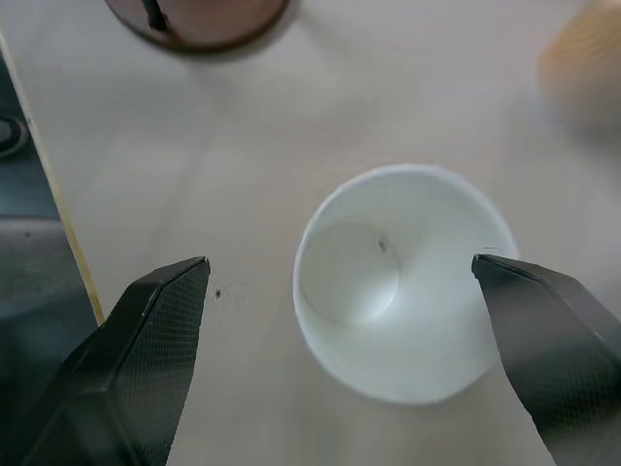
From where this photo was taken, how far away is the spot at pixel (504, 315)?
8.8 centimeters

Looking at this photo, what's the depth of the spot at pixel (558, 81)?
22.2 centimeters

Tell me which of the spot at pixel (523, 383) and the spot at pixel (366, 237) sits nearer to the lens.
the spot at pixel (523, 383)

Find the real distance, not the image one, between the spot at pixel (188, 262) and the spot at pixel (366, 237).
12.0 centimeters

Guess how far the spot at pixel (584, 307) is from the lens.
6.8 centimeters

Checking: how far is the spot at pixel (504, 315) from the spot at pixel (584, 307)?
2.1 centimeters

